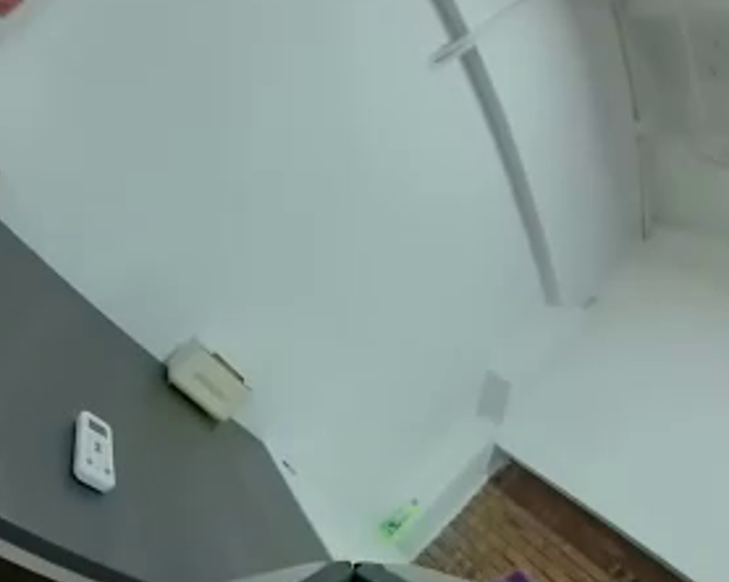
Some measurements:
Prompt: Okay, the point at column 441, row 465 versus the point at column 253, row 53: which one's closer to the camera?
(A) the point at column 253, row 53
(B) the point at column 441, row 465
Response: A

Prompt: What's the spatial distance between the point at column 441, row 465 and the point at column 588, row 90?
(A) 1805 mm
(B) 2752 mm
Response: A

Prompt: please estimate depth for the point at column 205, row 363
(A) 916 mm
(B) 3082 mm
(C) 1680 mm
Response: A

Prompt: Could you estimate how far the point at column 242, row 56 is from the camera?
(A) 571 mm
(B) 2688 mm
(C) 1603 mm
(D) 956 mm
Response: D

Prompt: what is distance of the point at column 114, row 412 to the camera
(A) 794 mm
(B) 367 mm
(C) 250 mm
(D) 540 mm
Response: D

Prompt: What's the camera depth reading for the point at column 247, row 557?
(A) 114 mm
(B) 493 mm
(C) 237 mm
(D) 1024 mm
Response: B

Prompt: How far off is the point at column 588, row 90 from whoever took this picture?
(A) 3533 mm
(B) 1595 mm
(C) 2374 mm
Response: B

